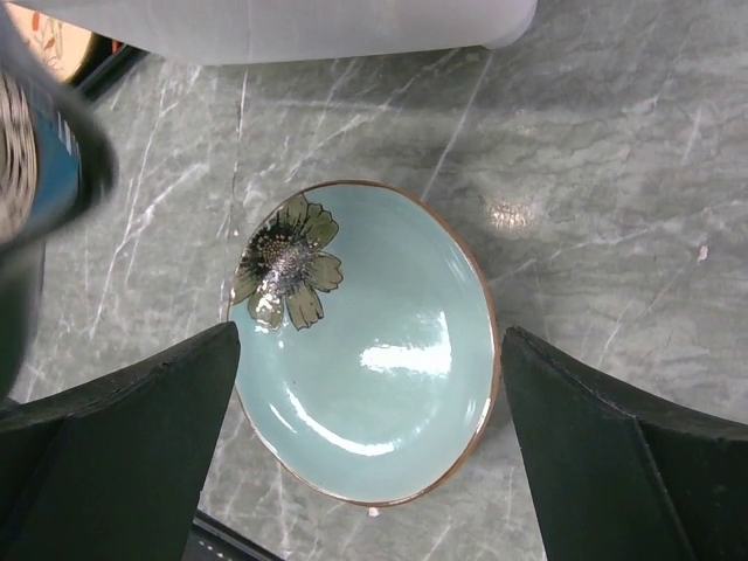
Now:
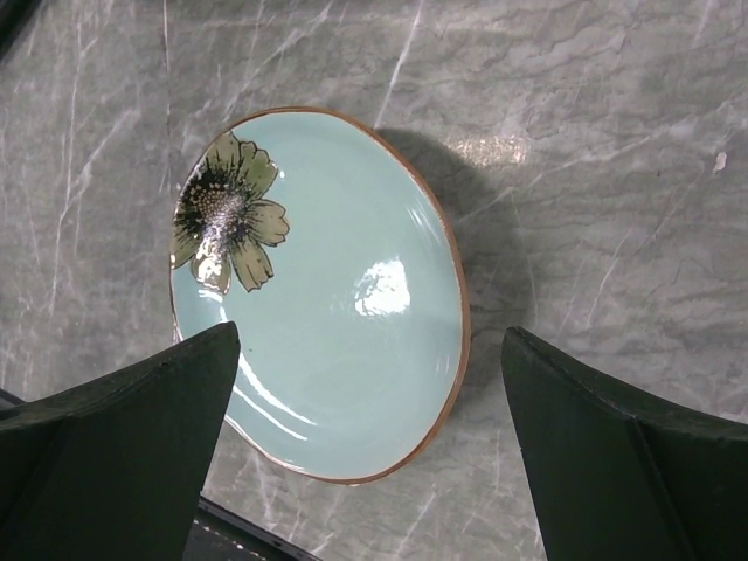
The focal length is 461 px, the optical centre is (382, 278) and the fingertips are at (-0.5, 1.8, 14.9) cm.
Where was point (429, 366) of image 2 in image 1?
[459, 404]
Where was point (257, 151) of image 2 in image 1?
[323, 212]
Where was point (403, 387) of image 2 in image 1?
[433, 421]
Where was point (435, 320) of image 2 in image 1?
[468, 364]
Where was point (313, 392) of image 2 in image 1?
[348, 420]
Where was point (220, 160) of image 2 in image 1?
[289, 216]
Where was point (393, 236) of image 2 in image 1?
[435, 290]
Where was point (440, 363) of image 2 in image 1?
[470, 401]
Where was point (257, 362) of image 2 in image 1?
[300, 392]
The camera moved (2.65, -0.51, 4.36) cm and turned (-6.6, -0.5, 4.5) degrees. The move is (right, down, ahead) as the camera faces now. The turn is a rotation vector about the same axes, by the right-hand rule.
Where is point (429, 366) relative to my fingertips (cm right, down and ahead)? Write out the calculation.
Same point in image 1: (459, 404)
Lens distortion: small
With the camera's turn undone = (459, 404) rotated by (6.6, 0.5, -4.5) degrees = (469, 342)
Parallax in x = 469 - 429 = 40 px
Pixels from centre = 469 - 382 = 87 px
Depth = (focal length * move right - pixels from centre * move ahead) / parallax = (461 * 2.65 - 87 * 4.36) / 40 = (1221.65 - 379.32) / 40 = 842.33 / 40 = 21.1 cm
Right of the camera = (x - centre x) * depth / focal length = (429 - 382) * 21.1 / 461 = 2.2 cm
Down from the camera = (y - centre y) * depth / focal length = (366 - 278) * 21.1 / 461 = 4.0 cm
From the fingertips = (right, down, depth) - fingertips = (2.2, 4.0, 21.1) - (-0.5, 1.8, 14.9) = (2.7, 2.2, 6.2) cm
Between the fingers? no
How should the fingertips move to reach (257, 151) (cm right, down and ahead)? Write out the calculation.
Same point in image 1: (323, 212)
Lens distortion: small
With the camera's turn undone = (323, 212) rotated by (6.6, 0.5, -4.5) degrees = (319, 162)
Parallax in x = 319 - 257 = 62 px
Pixels from centre = 319 - 382 = -63 px
Depth = (focal length * move right - pixels from centre * move ahead) / parallax = (461 * 2.65 - (-63) * 4.36) / 62 = (1221.65 - (-274.68)) / 62 = 1496.33 / 62 = 24.1 cm
Right of the camera = (x - centre x) * depth / focal length = (257 - 382) * 24.1 / 461 = -6.5 cm
Down from the camera = (y - centre y) * depth / focal length = (151 - 278) * 24.1 / 461 = -6.6 cm
From the fingertips = (right, down, depth) - fingertips = (-6.5, -6.6, 24.1) - (-0.5, 1.8, 14.9) = (-6.0, -8.4, 9.2) cm
Between the fingers? no
